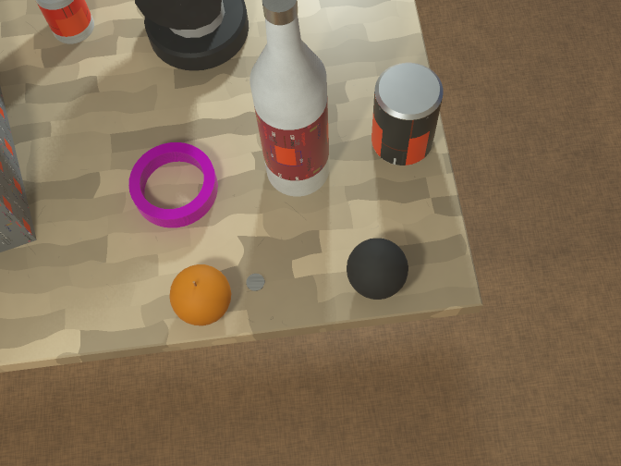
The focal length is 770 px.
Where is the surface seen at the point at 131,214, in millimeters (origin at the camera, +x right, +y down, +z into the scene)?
(-213, -21, 914)

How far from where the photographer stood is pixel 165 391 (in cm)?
158.8

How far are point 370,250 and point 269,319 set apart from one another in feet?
0.457

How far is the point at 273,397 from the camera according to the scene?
157.5cm

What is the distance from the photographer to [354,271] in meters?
0.818

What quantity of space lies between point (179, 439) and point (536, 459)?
70.2cm

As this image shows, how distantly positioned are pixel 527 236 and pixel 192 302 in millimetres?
1074

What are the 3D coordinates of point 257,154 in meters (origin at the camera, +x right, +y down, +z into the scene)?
(-0.065, -0.095, 0.940)

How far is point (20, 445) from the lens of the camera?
1.554 metres

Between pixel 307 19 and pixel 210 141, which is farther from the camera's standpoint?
pixel 307 19

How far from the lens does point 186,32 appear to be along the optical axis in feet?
3.161

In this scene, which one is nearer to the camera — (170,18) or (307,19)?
(170,18)

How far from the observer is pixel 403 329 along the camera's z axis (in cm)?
162.2

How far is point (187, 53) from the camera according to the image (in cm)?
96.3

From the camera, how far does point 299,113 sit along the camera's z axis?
0.753m

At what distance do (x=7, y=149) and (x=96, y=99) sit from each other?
0.131 meters
